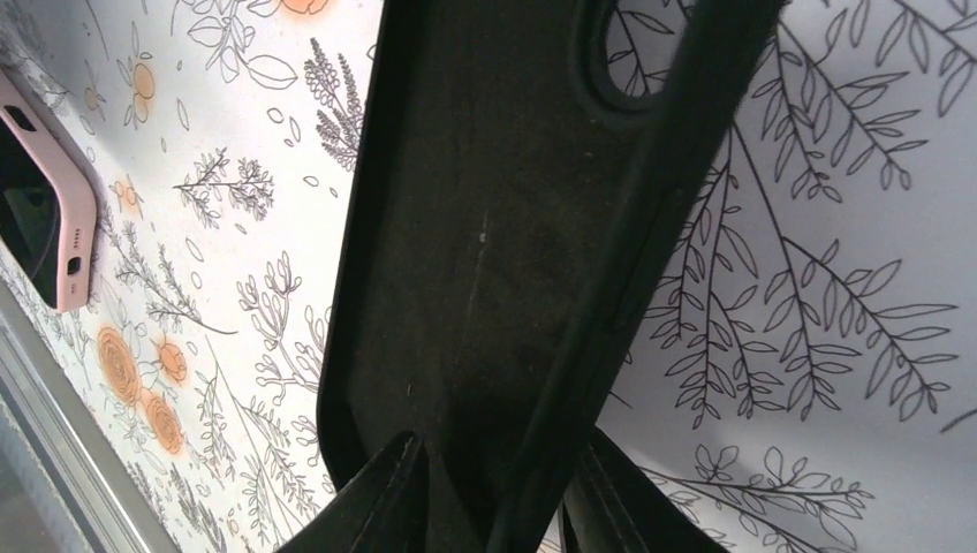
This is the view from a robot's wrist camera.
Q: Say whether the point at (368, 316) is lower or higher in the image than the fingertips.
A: The point at (368, 316) is higher in the image.
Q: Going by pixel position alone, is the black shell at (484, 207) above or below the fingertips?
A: In the picture, the black shell at (484, 207) is above the fingertips.
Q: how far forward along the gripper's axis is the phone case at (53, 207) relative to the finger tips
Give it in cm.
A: Estimated 12 centimeters.
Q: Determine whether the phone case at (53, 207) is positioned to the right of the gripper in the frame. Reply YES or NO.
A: NO.
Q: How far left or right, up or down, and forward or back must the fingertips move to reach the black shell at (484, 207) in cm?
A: Estimate: 0 centimeters left, 4 centimeters up and 2 centimeters forward.
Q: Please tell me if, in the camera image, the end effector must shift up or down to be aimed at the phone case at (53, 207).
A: Shift up, then it points at the phone case at (53, 207).
